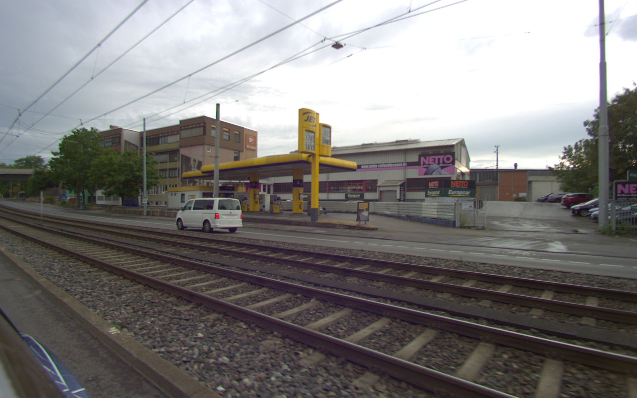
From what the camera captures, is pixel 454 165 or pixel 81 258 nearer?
pixel 81 258

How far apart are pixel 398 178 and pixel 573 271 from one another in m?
42.8

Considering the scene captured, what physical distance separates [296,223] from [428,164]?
2967 cm

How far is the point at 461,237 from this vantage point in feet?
54.7

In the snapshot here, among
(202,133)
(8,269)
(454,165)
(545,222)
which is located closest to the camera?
(8,269)

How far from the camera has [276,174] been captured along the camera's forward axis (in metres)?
37.4

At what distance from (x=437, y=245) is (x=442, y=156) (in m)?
35.0

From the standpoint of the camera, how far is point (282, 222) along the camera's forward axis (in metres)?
25.9

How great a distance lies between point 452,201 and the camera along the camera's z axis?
75.6 feet

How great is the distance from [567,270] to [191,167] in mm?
60146

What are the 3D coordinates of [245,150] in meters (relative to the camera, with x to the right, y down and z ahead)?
(-13.94, -9.54, 67.85)

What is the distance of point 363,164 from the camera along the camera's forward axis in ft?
174

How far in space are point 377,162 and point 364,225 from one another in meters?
31.5

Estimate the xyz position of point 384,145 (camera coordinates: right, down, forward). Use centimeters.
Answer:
(1255, -895, 5841)

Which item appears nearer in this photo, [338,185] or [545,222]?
[545,222]

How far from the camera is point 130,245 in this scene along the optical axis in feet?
41.8

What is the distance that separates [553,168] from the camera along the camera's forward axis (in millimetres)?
58463

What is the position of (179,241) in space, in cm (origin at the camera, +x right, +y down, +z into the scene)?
(-594, 189, 1473)

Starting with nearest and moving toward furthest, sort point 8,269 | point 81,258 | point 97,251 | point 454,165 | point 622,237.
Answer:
point 8,269 < point 81,258 < point 97,251 < point 622,237 < point 454,165

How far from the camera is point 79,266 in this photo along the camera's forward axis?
28.4 feet

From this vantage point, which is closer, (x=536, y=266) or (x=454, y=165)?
(x=536, y=266)

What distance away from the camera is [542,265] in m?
8.84

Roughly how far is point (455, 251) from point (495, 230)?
33.2ft
